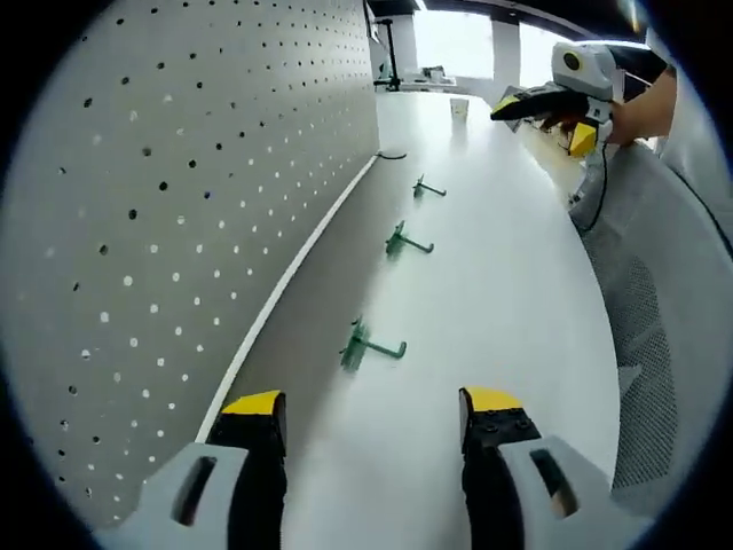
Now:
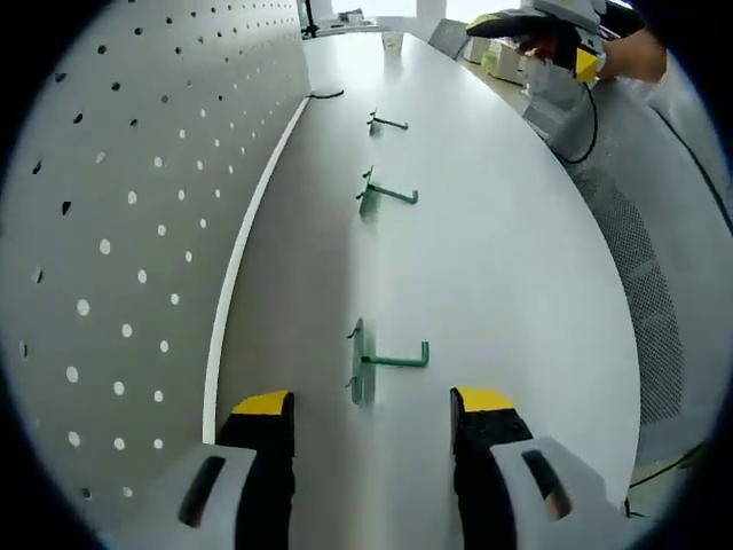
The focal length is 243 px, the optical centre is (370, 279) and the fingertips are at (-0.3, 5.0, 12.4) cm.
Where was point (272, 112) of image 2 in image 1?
[341, 166]
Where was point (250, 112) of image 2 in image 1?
[324, 165]
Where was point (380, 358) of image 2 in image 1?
[370, 343]
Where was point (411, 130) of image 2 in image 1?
[448, 196]
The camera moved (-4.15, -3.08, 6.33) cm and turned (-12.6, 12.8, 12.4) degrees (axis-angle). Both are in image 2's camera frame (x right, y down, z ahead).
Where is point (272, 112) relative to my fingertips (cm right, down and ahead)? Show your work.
In image 1: (341, 166)
Lens distortion: too large to triangulate
Depth by eye ≈ 19.4 cm
Right of the camera ≈ -10.2 cm
Down from the camera ≈ -17.4 cm
Offset = (right, down, depth) - fingertips = (-10.2, -17.4, 19.4) - (-0.3, 5.0, 12.4) = (-9.9, -22.4, 7.0) cm
Would closing now pinch that exact spot? no
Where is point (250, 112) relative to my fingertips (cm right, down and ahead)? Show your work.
In image 1: (324, 165)
Lens distortion: too large to triangulate
Depth by eye ≈ 15.3 cm
Right of the camera ≈ -10.3 cm
Down from the camera ≈ -14.4 cm
Offset = (right, down, depth) - fingertips = (-10.3, -14.4, 15.3) - (-0.3, 5.0, 12.4) = (-10.0, -19.4, 2.9) cm
Would closing now pinch that exact spot? no
